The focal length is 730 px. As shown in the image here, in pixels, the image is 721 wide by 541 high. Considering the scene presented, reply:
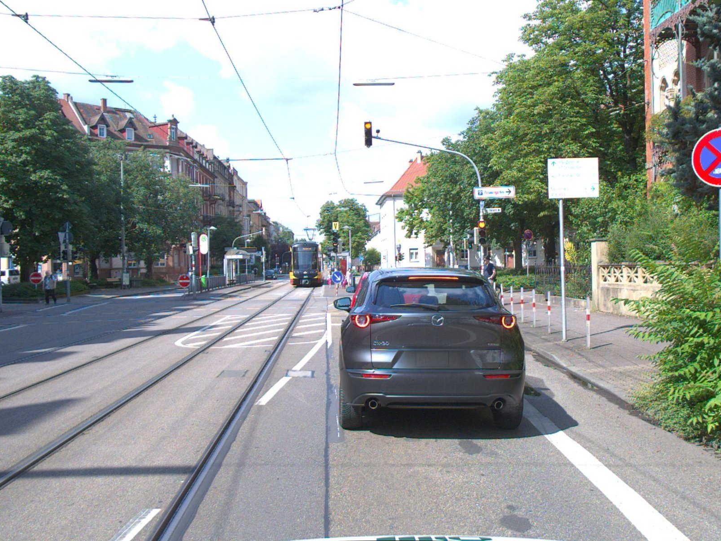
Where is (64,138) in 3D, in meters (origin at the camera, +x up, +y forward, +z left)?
(8.24, 48.61, 19.38)

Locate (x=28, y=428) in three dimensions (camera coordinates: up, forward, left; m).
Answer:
(-1.49, 7.41, 3.29)

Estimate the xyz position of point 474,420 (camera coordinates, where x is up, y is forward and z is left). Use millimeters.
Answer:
(-1278, 6476, -1022)

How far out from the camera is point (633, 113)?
117 ft

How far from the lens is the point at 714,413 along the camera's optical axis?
20.9ft

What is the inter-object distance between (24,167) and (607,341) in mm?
44579

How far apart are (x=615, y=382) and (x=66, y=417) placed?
276 inches

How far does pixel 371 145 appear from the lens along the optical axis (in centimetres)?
2602

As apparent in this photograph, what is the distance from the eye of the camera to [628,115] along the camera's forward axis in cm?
3575

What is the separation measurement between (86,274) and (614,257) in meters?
59.4

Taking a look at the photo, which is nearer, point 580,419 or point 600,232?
point 580,419

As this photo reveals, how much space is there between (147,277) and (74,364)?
63.0 metres

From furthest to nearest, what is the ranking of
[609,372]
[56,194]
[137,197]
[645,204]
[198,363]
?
[137,197]
[56,194]
[645,204]
[198,363]
[609,372]

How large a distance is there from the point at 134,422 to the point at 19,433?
104 cm

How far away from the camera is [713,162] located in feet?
25.2

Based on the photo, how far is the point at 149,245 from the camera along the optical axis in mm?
73801

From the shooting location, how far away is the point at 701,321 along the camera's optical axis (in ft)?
22.6

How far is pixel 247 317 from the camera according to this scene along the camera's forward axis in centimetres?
2364

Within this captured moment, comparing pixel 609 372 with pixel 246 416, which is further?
pixel 609 372

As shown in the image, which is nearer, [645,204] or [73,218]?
[645,204]

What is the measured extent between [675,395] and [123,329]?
54.8 ft

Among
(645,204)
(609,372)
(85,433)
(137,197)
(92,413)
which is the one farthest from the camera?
(137,197)

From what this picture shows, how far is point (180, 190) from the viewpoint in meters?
69.8
